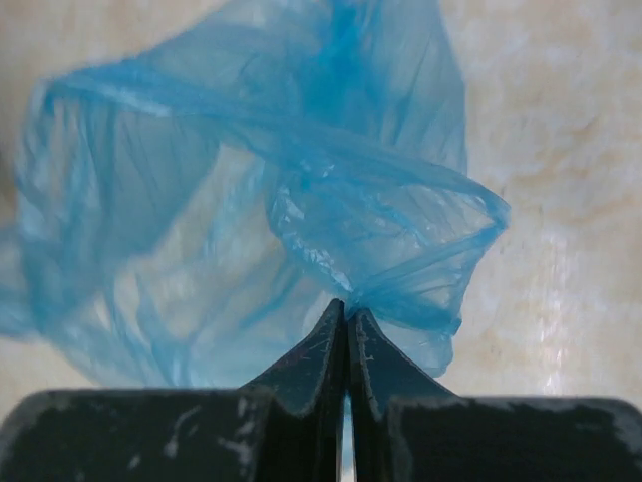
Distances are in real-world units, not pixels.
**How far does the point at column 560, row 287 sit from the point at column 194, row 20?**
~35.8 cm

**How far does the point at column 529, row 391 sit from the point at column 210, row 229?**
~27.8 cm

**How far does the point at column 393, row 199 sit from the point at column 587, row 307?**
~15.7 cm

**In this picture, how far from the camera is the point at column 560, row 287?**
~29.3 cm

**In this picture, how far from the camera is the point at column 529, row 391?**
~30.1 cm

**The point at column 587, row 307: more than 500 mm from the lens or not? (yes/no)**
no

